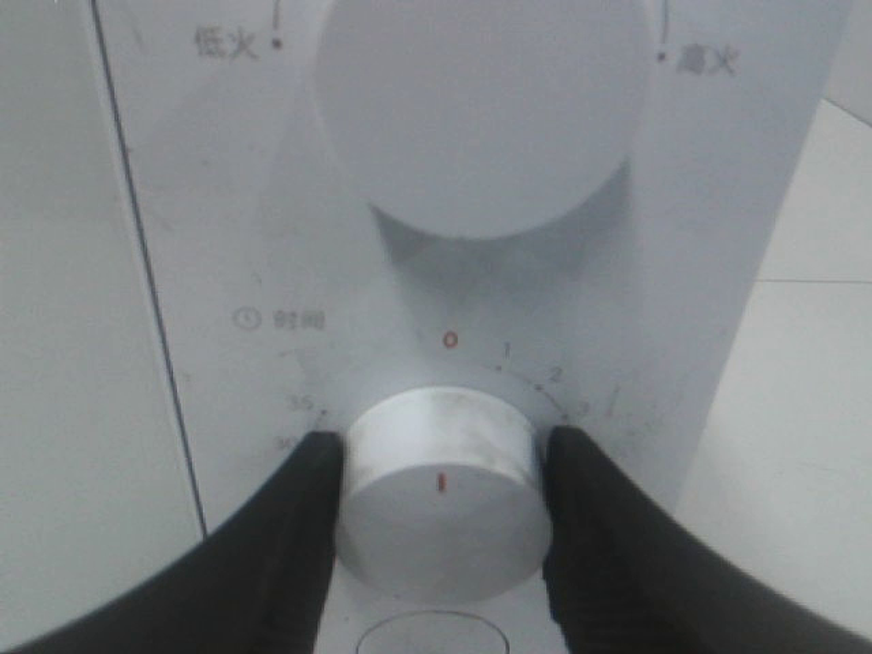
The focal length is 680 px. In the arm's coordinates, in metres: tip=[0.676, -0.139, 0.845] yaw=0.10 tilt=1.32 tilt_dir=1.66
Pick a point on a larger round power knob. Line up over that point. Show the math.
Larger round power knob: at (477, 111)
Spot straight below the gripper: (436, 478)
Gap right in the image ≈ -0.001 m
Gap up in the image ≈ -0.009 m (measured parallel to the ground, though from here the point appears above the landing spot)
Image right, in the arm's axes = (cos(yaw), sin(yaw)) = (cos(0.10), sin(0.10)) = (0.995, 0.100)
Image up, in the arm's axes = (-sin(yaw), cos(yaw)) = (-0.100, 0.995)
Move = gap right × image right + gap up × image up = -0.001 × (0.995, 0.100) + (-0.009) × (-0.100, 0.995) = (0.000, -0.009) m
Target = tip + move = (0.676, -0.139) + (0.000, -0.009) = (0.676, -0.148) m
Length of the move = √(0.000² + (-0.009)²) = 0.009 m
Lined up before moving (within 0.02 m)? 0.009 < 0.02, so yes
